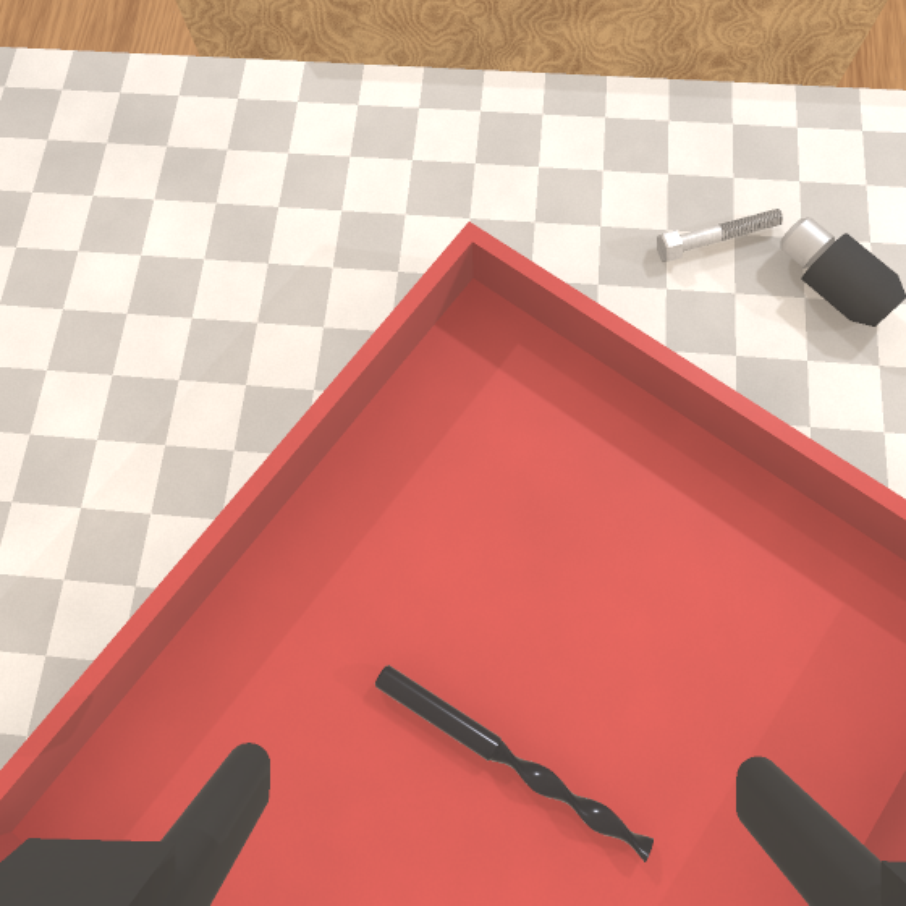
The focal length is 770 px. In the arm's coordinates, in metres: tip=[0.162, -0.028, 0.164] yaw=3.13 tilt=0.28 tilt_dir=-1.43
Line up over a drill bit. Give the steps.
Drill bit: pixel (505, 756)
Where the gripper would land: (494, 749)
Error right in the image: about 0.003 m
Error up in the image: about -0.002 m
Image right, in the arm's axes = (cos(yaw), sin(yaw)) = (cos(3.13), sin(3.13)) = (-1.000, 0.012)
Image up, in the arm's axes = (-sin(yaw), cos(yaw)) = (-0.012, -1.000)
Move = error right * image right + error up * image up = 0.003 * (-1.000, 0.012) + (-0.002) * (-0.012, -1.000) = (-0.003, 0.002) m
Target = tip + move = (0.162, -0.028) + (-0.003, 0.002) = (0.159, -0.026) m
Length of the move = sqrt((-0.003)^2 + 0.002^2) = 0.004 m
Already lined up (within 0.02 m)? 0.004 < 0.02, so yes
